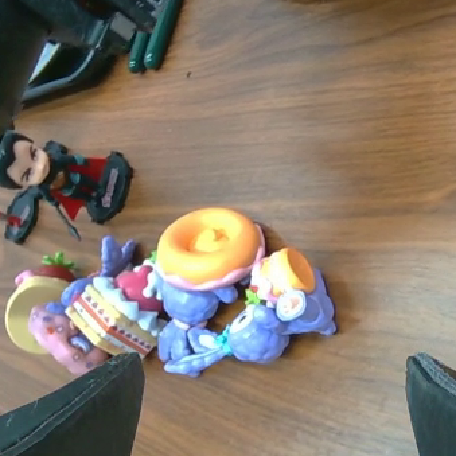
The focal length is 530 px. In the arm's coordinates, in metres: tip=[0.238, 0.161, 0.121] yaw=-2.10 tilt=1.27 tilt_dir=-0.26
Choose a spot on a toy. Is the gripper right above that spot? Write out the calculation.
Toy: at (71, 180)
Spot straight below the gripper: (430, 397)
Error right in the picture ~ -0.247 m
Error up in the picture ~ 0.173 m
Picture right, in the arm's axes = (cos(yaw), sin(yaw)) = (cos(-2.10), sin(-2.10)) = (-0.505, -0.863)
Picture up, in the arm's axes = (-sin(yaw), cos(yaw)) = (0.863, -0.505)
Move = error right * picture right + error up * picture up = -0.247 * (-0.505, -0.863) + 0.173 * (0.863, -0.505) = (0.274, 0.126) m
New position = tip + move = (0.238, 0.161) + (0.274, 0.126) = (0.512, 0.287) m
Length of the move = sqrt(0.274**2 + 0.126**2) = 0.302 m
Lined up (within 0.02 m)? 0.302 >= 0.02, so no
